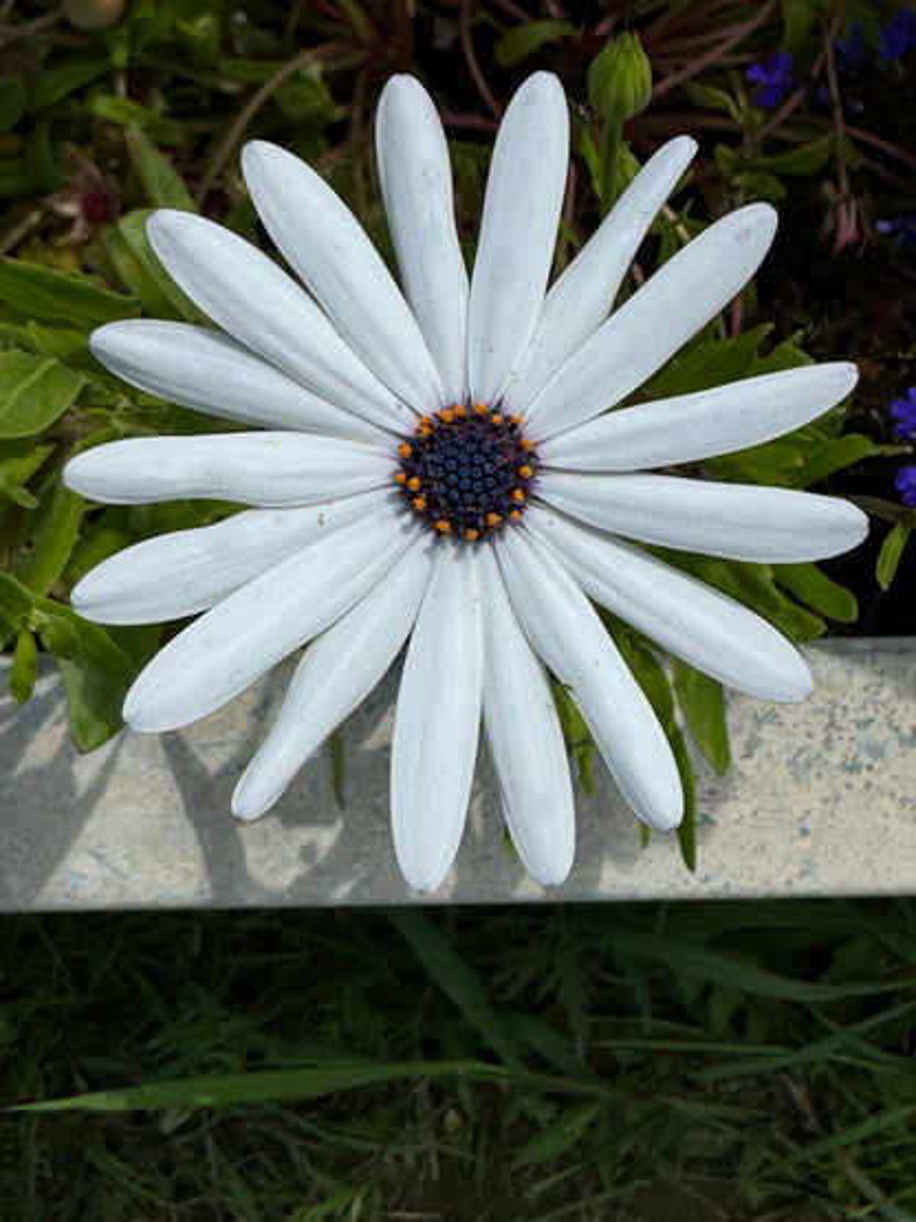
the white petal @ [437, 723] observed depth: 23.9 cm
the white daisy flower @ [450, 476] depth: 23.9 cm
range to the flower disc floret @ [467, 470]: 23.7 cm
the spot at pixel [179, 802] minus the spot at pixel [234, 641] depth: 7.0 cm
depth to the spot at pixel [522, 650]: 24.2 cm
